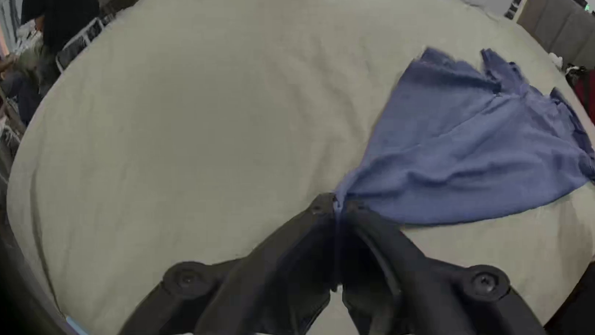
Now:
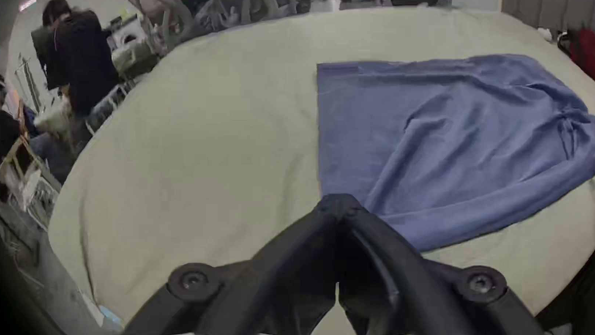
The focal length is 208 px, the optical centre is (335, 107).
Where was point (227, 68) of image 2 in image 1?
[224, 10]
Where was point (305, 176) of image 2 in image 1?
[333, 181]
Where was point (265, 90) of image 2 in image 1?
[273, 45]
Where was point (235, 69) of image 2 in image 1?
[235, 13]
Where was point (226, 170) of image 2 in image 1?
[216, 154]
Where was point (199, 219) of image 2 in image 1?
[179, 226]
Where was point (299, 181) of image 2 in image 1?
[324, 188]
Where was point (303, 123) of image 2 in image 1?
[327, 101]
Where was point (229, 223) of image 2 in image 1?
[225, 239]
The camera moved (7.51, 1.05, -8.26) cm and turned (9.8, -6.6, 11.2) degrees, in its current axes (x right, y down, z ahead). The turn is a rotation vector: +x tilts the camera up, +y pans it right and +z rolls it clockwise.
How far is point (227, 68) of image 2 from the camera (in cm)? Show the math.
In image 1: (224, 10)
Lens distortion: too large to triangulate
Depth by eye ≈ 56.0 cm
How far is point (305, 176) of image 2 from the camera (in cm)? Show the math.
In image 1: (333, 181)
Lens distortion: small
Corrected for the turn = (333, 181) rotated by (-9.8, 6.6, -11.2) degrees = (377, 221)
Parallax in x = 377 - 305 = 72 px
Pixels from centre = 377 - 335 = 42 px
Depth = (focal length * move right - pixels from centre * move ahead) / parallax = (208 * 7.51 - 42 * (-8.26)) / 72 = (1562.08 - (-346.92)) / 72 = 1909 / 72 = 26.5 cm
